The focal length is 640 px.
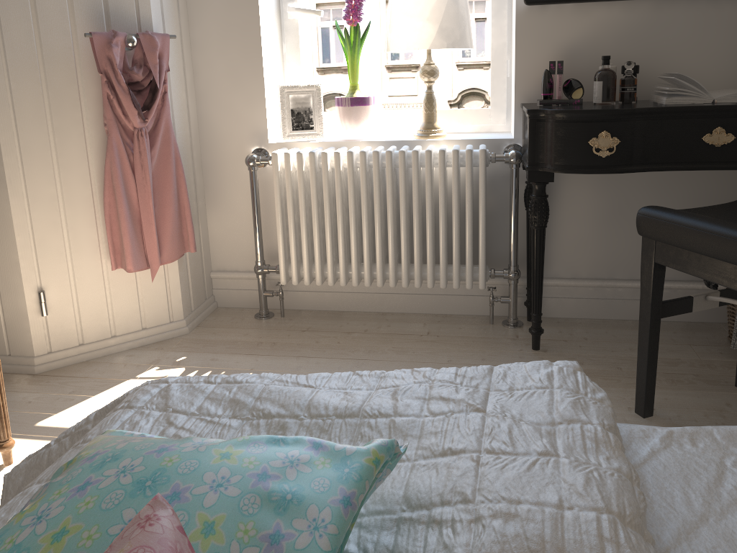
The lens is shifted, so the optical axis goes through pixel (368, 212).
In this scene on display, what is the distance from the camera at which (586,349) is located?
7.14 ft

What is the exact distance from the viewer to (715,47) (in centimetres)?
217

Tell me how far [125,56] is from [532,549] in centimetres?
201

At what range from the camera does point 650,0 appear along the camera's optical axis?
2.17 m

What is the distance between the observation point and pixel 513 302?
7.79ft

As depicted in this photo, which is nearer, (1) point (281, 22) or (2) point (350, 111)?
(2) point (350, 111)

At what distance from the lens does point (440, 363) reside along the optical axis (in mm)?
2116

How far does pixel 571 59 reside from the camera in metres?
2.26

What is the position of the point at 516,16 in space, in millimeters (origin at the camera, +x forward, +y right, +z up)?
(2256, 525, 694)

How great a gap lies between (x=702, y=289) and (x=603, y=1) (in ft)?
3.61

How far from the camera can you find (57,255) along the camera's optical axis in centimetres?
214

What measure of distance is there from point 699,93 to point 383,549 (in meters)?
1.82

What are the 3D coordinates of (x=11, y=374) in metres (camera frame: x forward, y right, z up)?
(2.15, -1.21, -0.55)

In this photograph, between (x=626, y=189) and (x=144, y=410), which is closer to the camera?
(x=144, y=410)

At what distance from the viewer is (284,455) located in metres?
0.56

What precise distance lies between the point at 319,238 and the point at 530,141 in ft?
2.83

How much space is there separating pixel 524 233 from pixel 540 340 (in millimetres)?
407

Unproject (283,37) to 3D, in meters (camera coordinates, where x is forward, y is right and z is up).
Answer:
(2.68, -0.36, 0.74)

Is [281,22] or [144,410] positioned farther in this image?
[281,22]

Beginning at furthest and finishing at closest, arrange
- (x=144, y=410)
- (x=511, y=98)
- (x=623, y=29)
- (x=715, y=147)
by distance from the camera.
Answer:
(x=511, y=98) > (x=623, y=29) > (x=715, y=147) > (x=144, y=410)

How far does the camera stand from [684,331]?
2290 mm

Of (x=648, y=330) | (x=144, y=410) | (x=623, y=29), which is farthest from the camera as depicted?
(x=623, y=29)

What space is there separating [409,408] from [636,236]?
5.95ft
